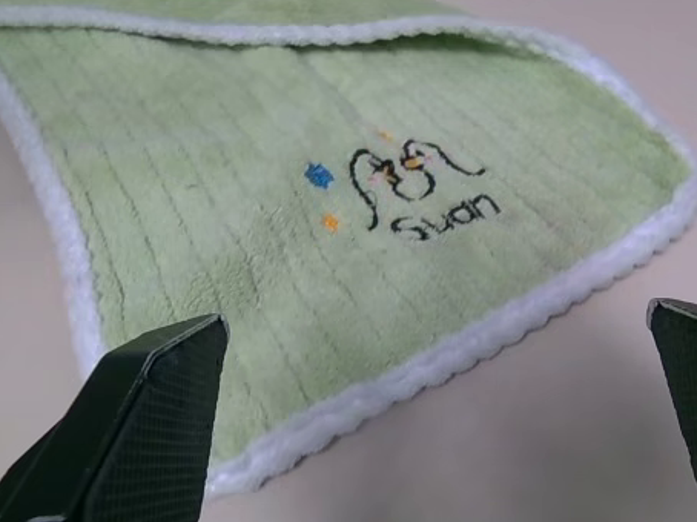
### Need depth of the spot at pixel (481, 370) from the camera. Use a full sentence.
From the look of it, the spot at pixel (481, 370) is 16.5cm from the camera.

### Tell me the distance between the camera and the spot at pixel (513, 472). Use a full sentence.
From where the picture was taken, the spot at pixel (513, 472) is about 14.4cm away.

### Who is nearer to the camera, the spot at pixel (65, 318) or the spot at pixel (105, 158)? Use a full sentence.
Of the spot at pixel (65, 318) and the spot at pixel (105, 158), nearest the camera position is the spot at pixel (65, 318).

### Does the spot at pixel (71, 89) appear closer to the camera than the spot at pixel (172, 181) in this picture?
No.

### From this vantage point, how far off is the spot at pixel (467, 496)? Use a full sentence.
Relative to the camera, the spot at pixel (467, 496) sits at a depth of 14.1cm.

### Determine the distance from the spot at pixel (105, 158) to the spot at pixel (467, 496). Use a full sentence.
A string stretched from the spot at pixel (105, 158) to the spot at pixel (467, 496) would measure 16.6cm.

